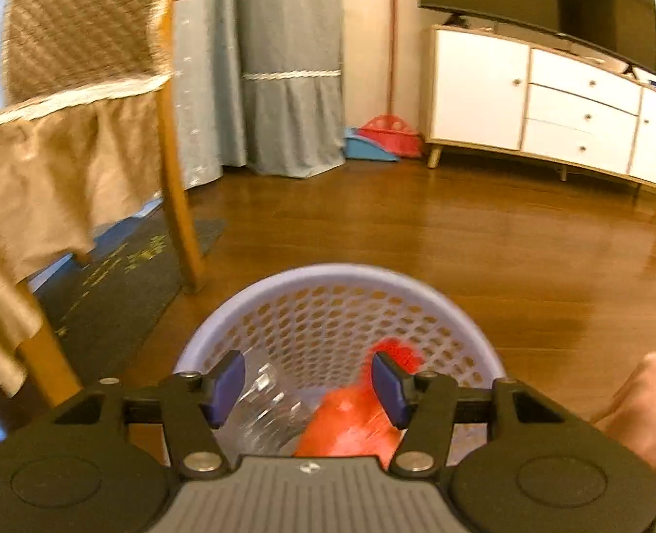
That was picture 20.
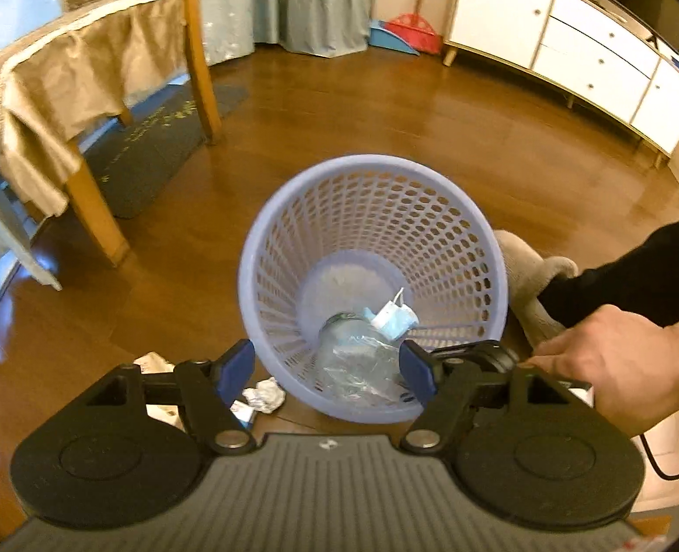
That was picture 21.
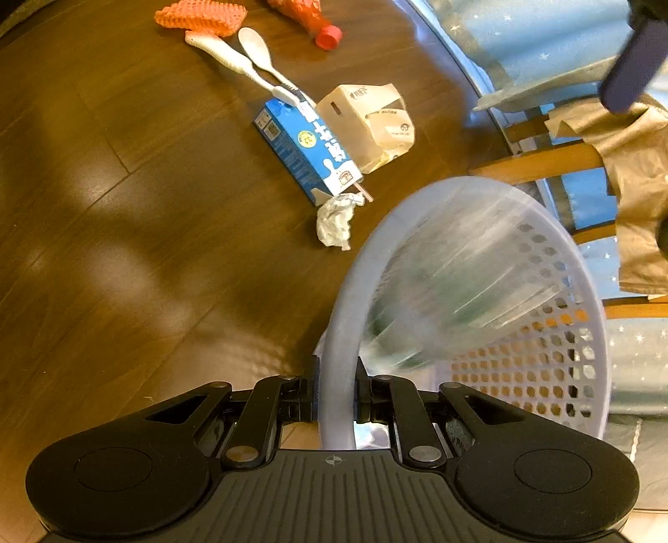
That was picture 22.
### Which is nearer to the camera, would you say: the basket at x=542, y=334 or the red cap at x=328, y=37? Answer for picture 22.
The closer one is the basket.

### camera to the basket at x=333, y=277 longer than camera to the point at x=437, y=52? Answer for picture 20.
No

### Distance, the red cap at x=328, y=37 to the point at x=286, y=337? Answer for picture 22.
I'd say 391 millimetres.

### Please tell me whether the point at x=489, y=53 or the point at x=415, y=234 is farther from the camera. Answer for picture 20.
The point at x=489, y=53 is more distant.

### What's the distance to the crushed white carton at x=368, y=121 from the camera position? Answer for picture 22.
Maybe 297 millimetres.

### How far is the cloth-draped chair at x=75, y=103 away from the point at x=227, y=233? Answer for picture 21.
347 millimetres or so.

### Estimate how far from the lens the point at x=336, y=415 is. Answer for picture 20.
That's 205 millimetres.

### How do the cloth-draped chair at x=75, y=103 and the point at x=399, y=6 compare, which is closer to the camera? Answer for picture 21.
The cloth-draped chair at x=75, y=103 is closer.

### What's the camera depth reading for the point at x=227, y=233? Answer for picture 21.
Somewhere near 550 millimetres.

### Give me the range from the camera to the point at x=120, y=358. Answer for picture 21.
Close to 406 millimetres.

